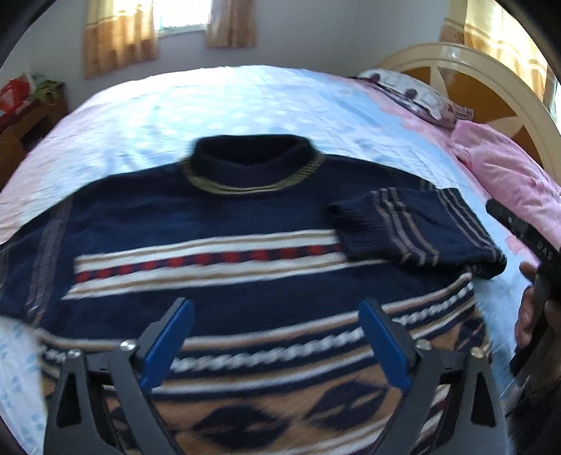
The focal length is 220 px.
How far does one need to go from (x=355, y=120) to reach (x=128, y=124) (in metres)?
0.535

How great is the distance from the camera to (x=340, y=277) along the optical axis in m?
0.177

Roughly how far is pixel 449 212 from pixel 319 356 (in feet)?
0.979

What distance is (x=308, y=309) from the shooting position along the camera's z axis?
0.155 meters

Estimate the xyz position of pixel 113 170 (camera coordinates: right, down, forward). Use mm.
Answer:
(-255, -93, 254)

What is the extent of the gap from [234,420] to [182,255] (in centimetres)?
13.8

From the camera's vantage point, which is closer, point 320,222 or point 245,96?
point 320,222

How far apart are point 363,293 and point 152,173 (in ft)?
0.856

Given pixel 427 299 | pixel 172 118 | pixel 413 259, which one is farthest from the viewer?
pixel 172 118

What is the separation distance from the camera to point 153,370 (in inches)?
2.22

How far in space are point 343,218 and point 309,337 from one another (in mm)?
123

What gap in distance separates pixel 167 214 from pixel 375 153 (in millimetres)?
354

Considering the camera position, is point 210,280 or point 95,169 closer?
point 210,280

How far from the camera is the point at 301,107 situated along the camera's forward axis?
0.461 m

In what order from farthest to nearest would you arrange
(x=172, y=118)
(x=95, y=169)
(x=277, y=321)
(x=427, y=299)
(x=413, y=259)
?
(x=172, y=118), (x=95, y=169), (x=413, y=259), (x=427, y=299), (x=277, y=321)

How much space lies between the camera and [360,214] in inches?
8.70

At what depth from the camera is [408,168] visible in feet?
1.135

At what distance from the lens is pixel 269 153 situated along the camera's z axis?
0.248 meters

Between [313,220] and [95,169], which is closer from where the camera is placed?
[313,220]

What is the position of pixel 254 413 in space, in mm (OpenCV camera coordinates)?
(-16, 119, 101)

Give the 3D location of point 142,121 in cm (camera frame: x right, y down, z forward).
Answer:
(-30.0, -24.0, 37.0)

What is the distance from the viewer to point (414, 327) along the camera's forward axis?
0.150 metres

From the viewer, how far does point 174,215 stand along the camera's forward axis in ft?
0.669
